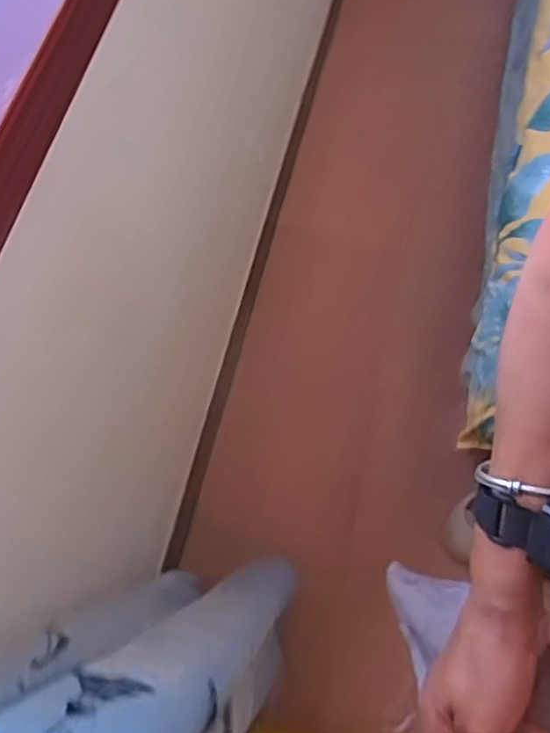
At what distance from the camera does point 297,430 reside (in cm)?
154.4

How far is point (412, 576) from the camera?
0.585 metres

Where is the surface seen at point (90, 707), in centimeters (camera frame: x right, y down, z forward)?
(-11.1, 19.9, 51.0)

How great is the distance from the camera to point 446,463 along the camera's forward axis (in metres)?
1.531

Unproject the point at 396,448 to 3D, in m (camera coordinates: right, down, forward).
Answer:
(0.278, 0.152, 1.544)

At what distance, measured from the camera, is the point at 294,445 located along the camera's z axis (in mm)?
1542

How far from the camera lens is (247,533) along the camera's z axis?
1.488 meters

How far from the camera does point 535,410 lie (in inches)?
15.87

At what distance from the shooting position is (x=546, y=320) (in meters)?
0.377

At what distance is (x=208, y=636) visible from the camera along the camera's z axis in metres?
0.746

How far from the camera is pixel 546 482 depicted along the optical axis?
0.411 m

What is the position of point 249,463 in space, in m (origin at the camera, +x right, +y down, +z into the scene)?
(-0.041, 0.172, 1.517)
